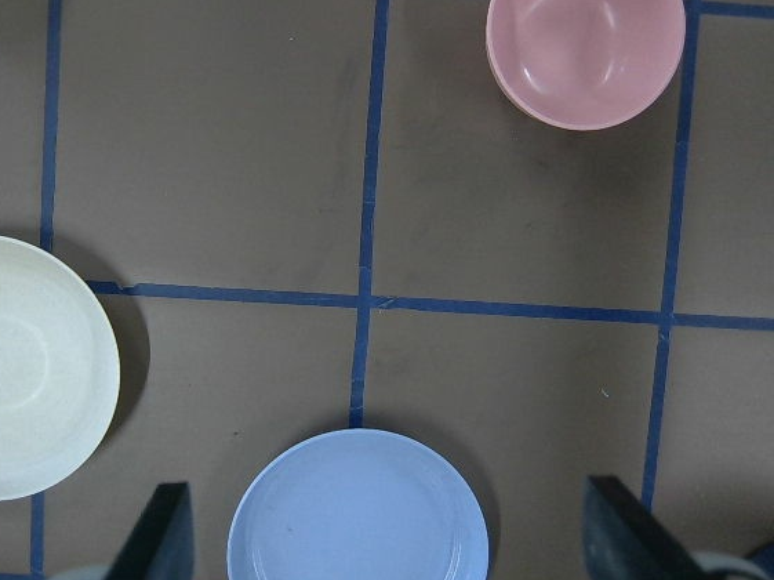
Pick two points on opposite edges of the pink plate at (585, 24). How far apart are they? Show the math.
Physical size ~ 13.5 cm
Edges: (486, 30), (683, 30)
Size in pixels = 683 - 486 = 197 px
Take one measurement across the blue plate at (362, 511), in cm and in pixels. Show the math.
Physical size ~ 18.7 cm
Edges: (236, 511), (480, 511)
Size in pixels = 480 - 236 = 244 px
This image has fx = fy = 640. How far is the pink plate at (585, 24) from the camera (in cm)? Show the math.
Distance from the camera = focal length * physical size / size in pixels = 640 * 13.5 / 197 = 43.9 cm
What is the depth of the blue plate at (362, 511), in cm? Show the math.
Distance from the camera = focal length * physical size / size in pixels = 640 * 18.7 / 244 = 49.0 cm
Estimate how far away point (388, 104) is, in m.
0.491
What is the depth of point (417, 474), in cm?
50.2
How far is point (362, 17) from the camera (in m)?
0.486
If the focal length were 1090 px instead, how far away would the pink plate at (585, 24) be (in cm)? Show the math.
Distance from the camera = focal length * physical size / size in pixels = 1090 * 13.5 / 197 = 74.7 cm
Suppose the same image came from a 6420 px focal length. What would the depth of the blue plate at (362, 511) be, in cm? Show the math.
Distance from the camera = focal length * physical size / size in pixels = 6420 * 18.7 / 244 = 492.0 cm
